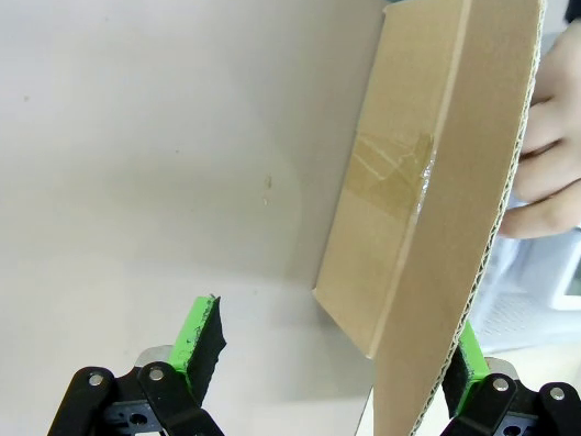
* **camera proximity the spot at pixel (136, 320) vs the spot at pixel (115, 421):** the spot at pixel (115, 421)
* **range to the spot at pixel (328, 140):** 31 cm
* **distance from the spot at pixel (136, 320) to the spot at pixel (328, 140):** 21 cm
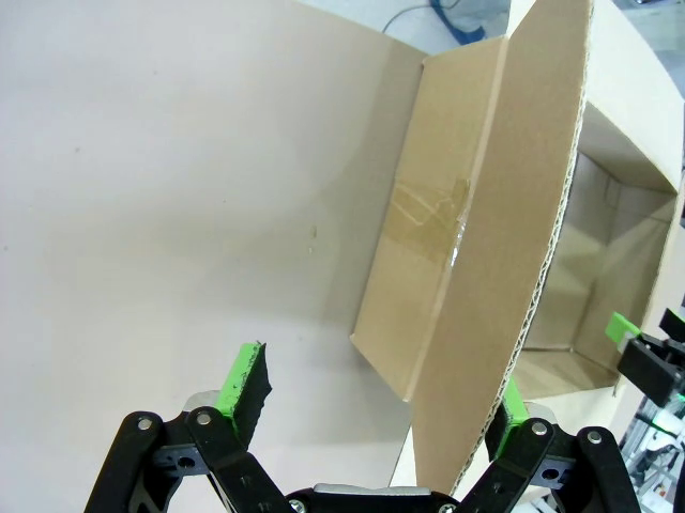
* **camera proximity the spot at pixel (35, 460) vs the spot at pixel (137, 63):** the spot at pixel (137, 63)
* **range to the spot at pixel (166, 150):** 25 cm
* **distance from the spot at pixel (572, 376) to the spot at pixel (197, 105):** 44 cm
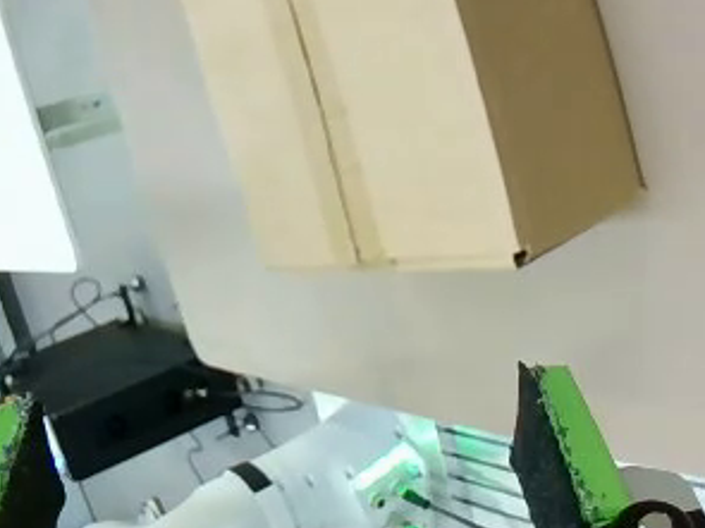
* **camera proximity the spot at pixel (378, 290) vs the spot at pixel (414, 428):** the spot at pixel (378, 290)
* **range to the spot at pixel (546, 29):** 41 cm
* **distance from the spot at pixel (113, 295) to the spot at pixel (77, 416):** 111 cm
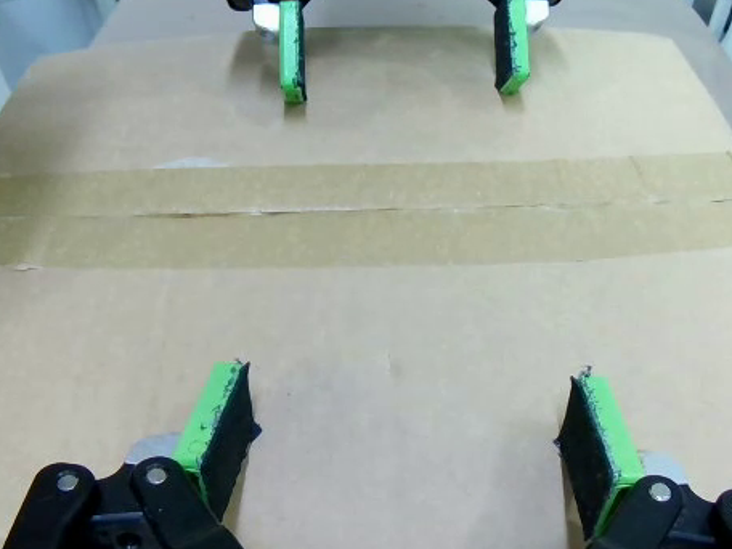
* **camera proximity the spot at pixel (143, 50) vs the spot at pixel (68, 252):** the spot at pixel (68, 252)
* **range to the spot at pixel (485, 222):** 19 cm
* **distance from the spot at pixel (485, 222) to the spot at pixel (300, 26):** 11 cm
